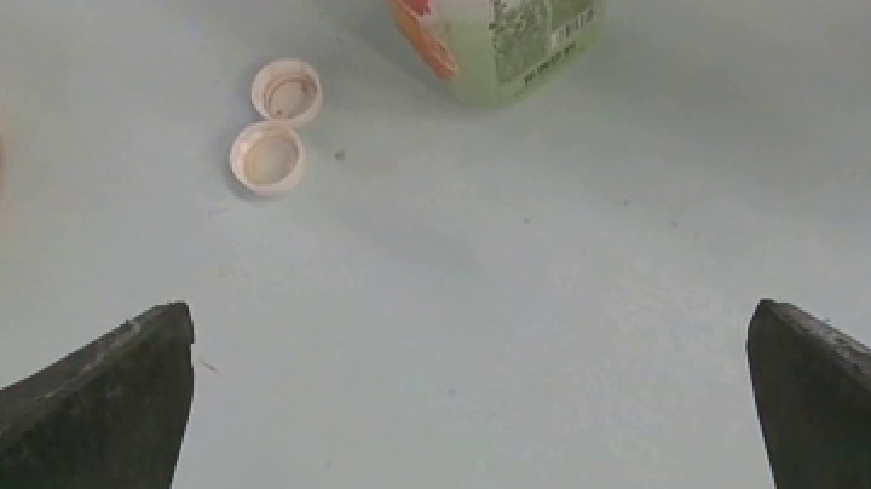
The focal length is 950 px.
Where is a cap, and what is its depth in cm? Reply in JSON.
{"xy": [267, 158], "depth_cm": 41.9}
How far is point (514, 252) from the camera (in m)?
0.40
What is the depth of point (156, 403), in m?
0.13
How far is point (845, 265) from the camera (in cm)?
38.9
